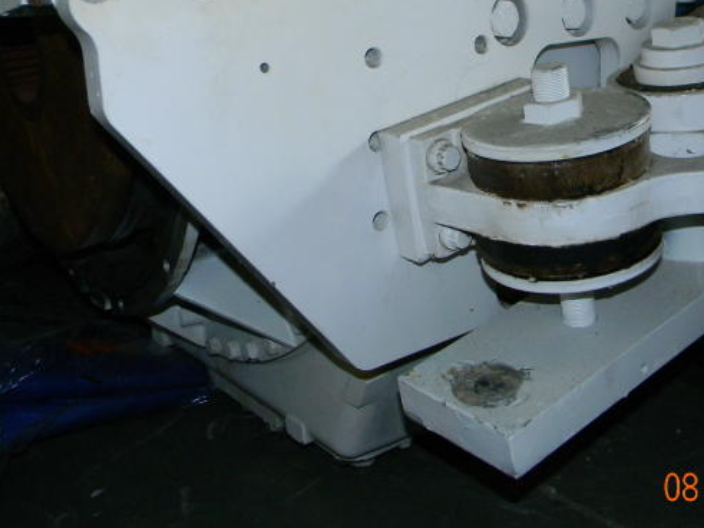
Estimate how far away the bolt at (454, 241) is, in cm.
91.8
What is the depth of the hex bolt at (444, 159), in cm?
89.2
